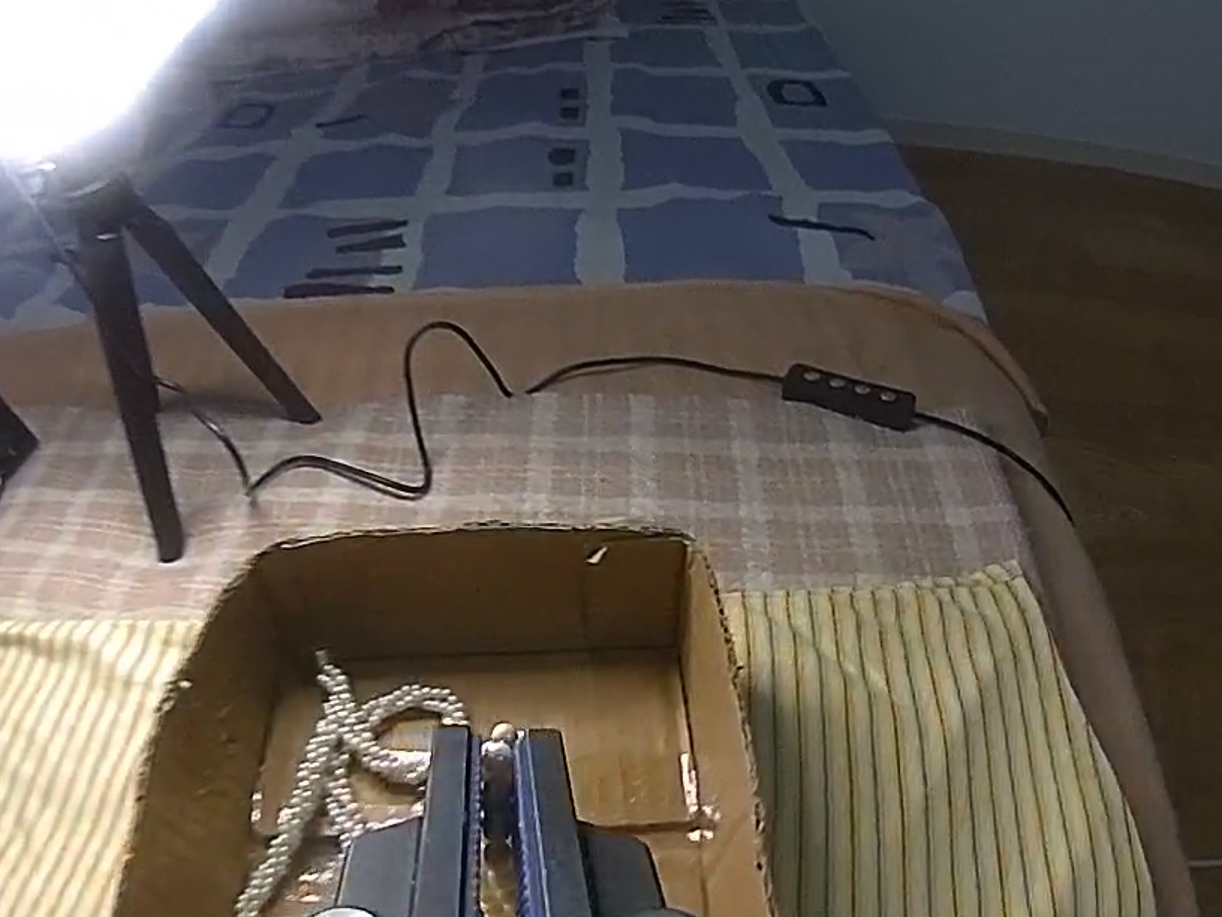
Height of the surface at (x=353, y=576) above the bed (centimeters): 5
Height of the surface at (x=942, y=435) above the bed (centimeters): 0
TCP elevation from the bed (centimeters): 17
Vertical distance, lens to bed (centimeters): 28
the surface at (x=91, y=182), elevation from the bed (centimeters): 16
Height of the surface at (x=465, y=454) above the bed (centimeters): 0
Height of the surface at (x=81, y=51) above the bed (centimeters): 23
